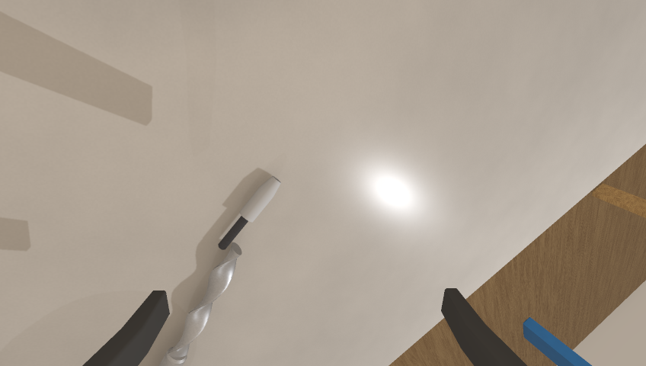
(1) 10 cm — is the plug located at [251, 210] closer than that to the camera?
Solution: no
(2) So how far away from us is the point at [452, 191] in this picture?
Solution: approx. 21.6 cm
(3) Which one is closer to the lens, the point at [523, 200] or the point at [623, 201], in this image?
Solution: the point at [523, 200]
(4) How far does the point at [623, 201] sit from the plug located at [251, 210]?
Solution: approx. 261.7 cm
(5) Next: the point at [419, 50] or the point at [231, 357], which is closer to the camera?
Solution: the point at [419, 50]
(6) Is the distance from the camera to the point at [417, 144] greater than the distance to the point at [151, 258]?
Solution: yes
